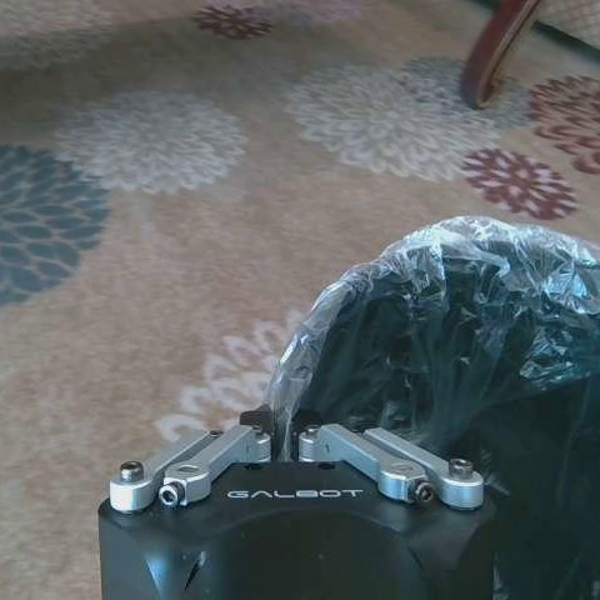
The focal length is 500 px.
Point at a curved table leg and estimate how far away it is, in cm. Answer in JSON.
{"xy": [480, 69], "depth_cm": 102.0}
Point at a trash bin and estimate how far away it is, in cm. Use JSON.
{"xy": [514, 309], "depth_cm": 23.5}
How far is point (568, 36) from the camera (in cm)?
143.7
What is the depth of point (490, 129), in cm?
104.2
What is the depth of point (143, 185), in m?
0.803
